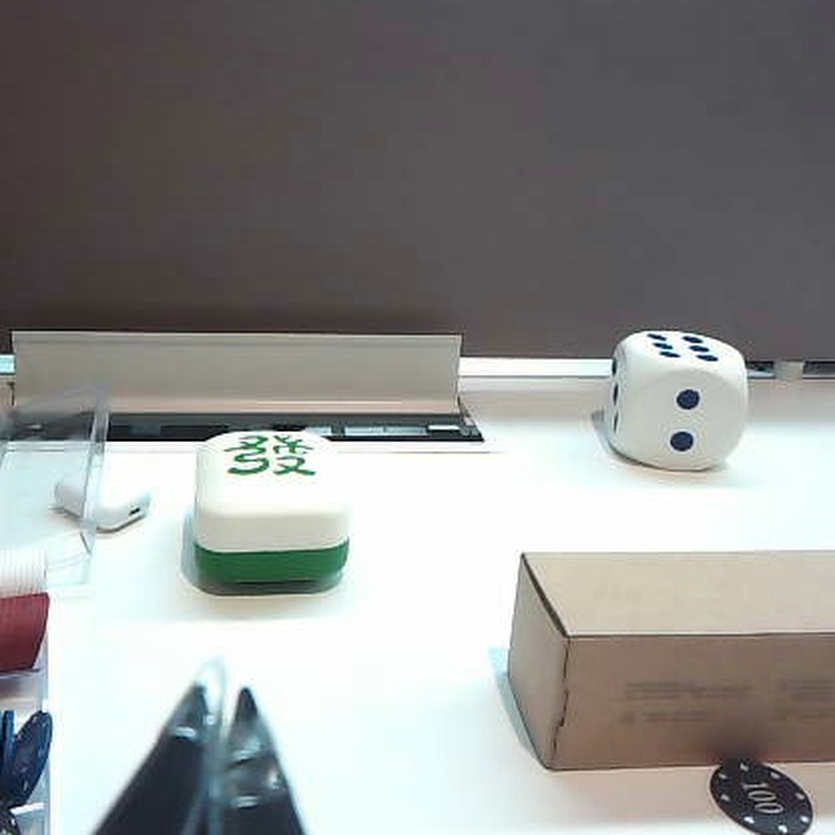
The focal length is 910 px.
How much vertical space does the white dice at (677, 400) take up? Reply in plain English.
Its top is 8.0 centimeters up.
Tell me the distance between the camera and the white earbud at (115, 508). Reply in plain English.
Roughly 54.9 centimeters from the viewpoint.
